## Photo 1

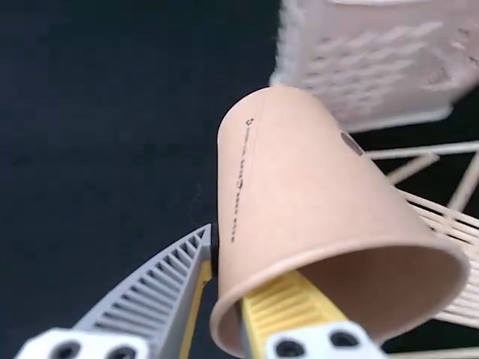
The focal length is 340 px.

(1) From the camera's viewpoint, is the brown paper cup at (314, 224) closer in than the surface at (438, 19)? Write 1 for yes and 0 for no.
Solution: 1
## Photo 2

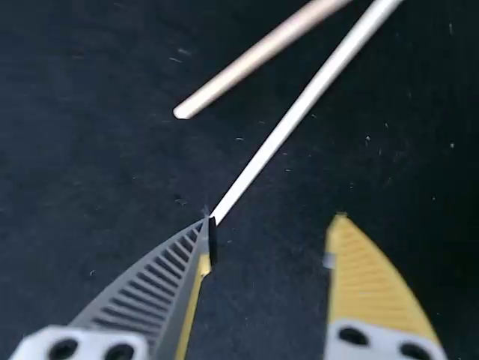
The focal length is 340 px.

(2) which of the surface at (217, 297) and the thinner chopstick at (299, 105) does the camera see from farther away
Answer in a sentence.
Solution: Of the surface at (217, 297) and the thinner chopstick at (299, 105), the more remote from the camera is the surface at (217, 297).
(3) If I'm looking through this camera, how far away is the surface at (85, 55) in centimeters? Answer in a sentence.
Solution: The surface at (85, 55) lies at roughly 15.7 cm from the camera.
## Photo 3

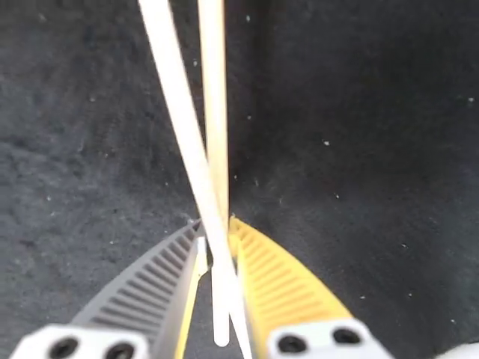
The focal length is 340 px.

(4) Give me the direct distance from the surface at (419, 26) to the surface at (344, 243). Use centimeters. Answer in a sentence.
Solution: The straight-line distance between the surface at (419, 26) and the surface at (344, 243) is 8.4 cm.
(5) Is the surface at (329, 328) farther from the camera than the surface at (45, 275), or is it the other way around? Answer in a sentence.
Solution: Of the surface at (329, 328) and the surface at (45, 275), the one with the larger depth is the surface at (45, 275).
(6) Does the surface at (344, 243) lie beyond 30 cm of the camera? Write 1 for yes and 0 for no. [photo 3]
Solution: 0
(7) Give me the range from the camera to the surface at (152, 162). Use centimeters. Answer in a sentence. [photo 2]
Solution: The estimated depth of the surface at (152, 162) from the camera is 16.5 cm.
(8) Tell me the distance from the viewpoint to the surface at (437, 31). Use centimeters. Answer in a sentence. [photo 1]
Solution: Along the camera's viewing axis, the surface at (437, 31) is 18.3 cm out.
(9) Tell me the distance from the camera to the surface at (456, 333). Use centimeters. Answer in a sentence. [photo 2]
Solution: The picture puts the surface at (456, 333) at a depth of 16.5 cm.
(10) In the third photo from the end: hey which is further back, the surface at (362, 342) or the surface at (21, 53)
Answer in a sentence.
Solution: Between the surface at (362, 342) and the surface at (21, 53), the one lying at greater depth is the surface at (21, 53).
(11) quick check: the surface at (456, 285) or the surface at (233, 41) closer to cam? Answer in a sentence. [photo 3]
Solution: Of the surface at (233, 41) and the surface at (456, 285), the one nearer the lens is the surface at (233, 41).
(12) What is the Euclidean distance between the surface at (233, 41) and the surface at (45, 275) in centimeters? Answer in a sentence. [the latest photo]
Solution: As the crow flies, the surface at (233, 41) to the surface at (45, 275) is 12.7 cm.
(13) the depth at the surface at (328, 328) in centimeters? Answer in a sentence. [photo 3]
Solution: The range from the camera to the surface at (328, 328) is 7.5 cm.
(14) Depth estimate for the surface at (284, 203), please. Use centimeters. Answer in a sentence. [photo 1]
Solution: In camera coordinates, the surface at (284, 203) has a depth of 9.8 cm.
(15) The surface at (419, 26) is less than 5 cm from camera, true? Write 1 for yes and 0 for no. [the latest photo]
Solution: 0
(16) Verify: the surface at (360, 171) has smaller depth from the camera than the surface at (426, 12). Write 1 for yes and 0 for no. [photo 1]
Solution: 1
